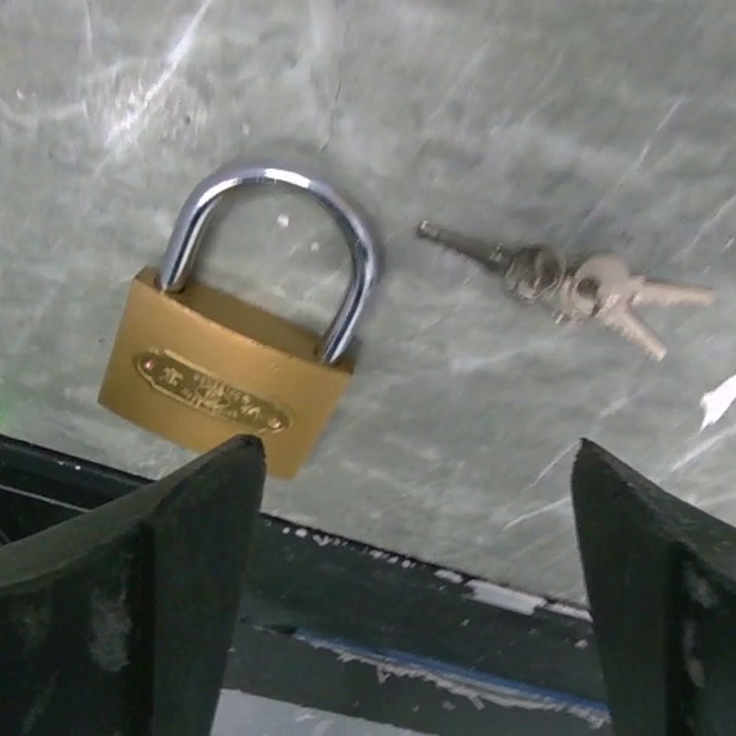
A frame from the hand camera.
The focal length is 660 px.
<question>Would sliding the key at [529, 267] a little leftward in the image bring it nearer to the padlock at [223, 371]?</question>
<answer>Yes</answer>
<question>If the key at [529, 267] tows the padlock at [223, 371] behind it, which way is the pair heading in the image, right or left?</question>
<answer>Right</answer>
